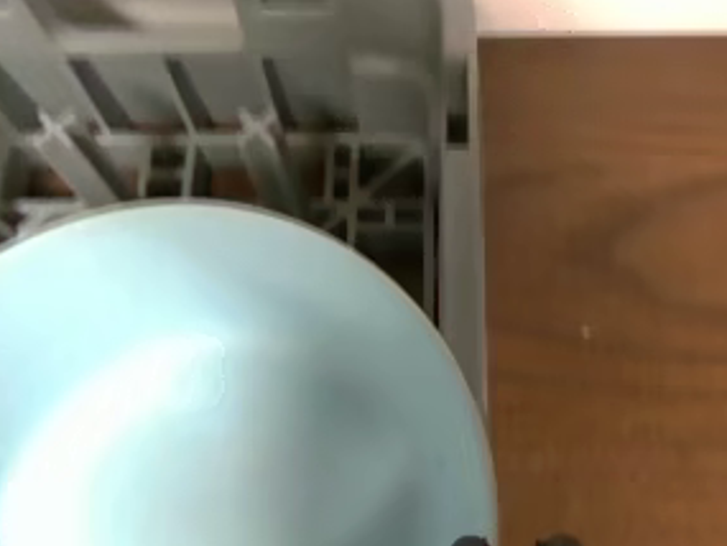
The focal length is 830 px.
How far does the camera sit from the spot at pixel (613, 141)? Close to 322 millimeters.
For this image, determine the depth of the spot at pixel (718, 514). That's 262 millimeters.
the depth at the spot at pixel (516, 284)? The depth is 303 millimeters.
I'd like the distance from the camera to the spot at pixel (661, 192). It's roughly 311 millimeters from the lens.
